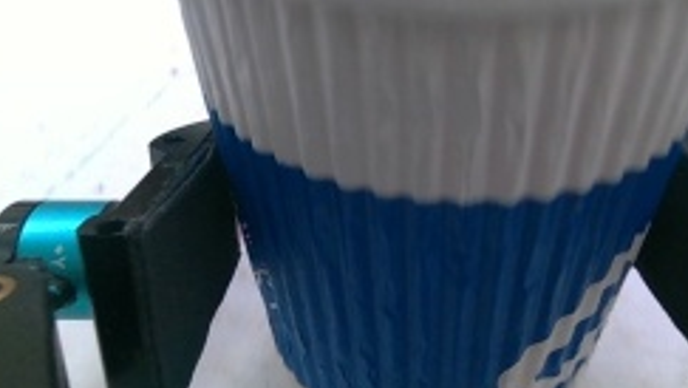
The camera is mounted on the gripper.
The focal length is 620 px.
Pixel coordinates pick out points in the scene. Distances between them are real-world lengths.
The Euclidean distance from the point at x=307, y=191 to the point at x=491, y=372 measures 1.4 inches.
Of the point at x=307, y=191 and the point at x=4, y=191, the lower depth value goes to the point at x=307, y=191.
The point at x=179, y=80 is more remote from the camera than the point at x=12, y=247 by 4.5 inches.
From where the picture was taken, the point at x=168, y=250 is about 3.0 inches away.
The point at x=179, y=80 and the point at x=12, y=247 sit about 4.9 inches from each other.
